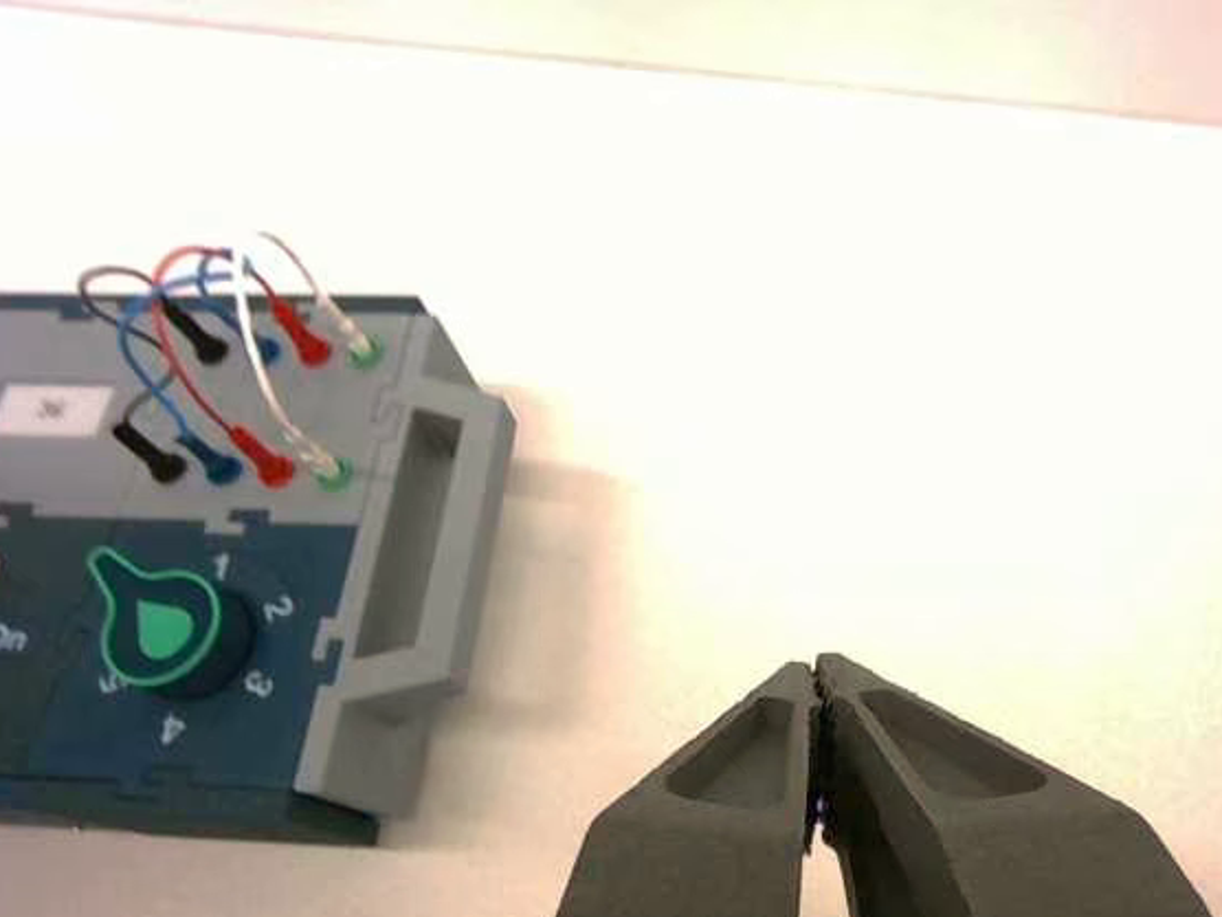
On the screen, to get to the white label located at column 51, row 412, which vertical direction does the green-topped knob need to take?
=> up
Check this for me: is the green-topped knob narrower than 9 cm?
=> Yes
